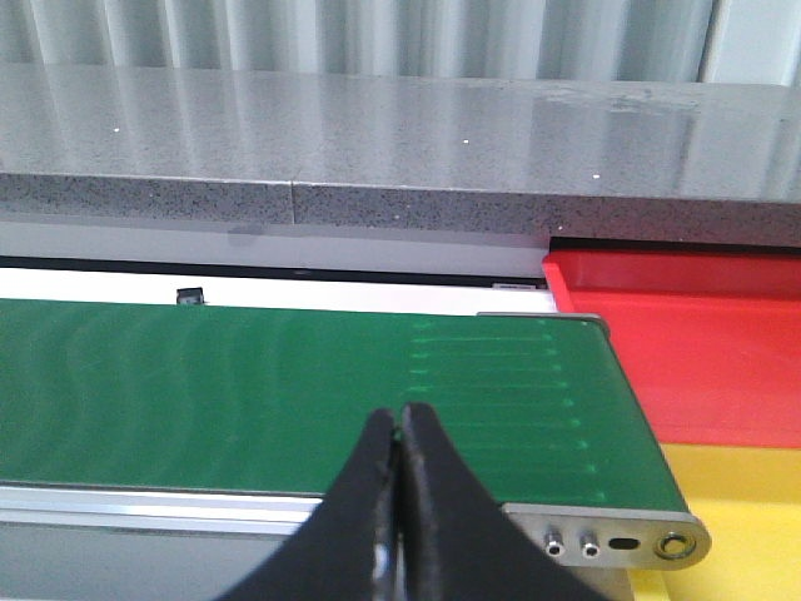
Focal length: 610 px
* **the red tray near (x=701, y=339) left-right relation to gripper:** Right
* **the yellow tray near (x=739, y=513) depth:** 326 mm
* **the yellow tray near (x=739, y=513) left/right of gripper:** Right
* **Up/down (gripper camera) from the gripper's centerline to the yellow tray near (x=739, y=513):** Down
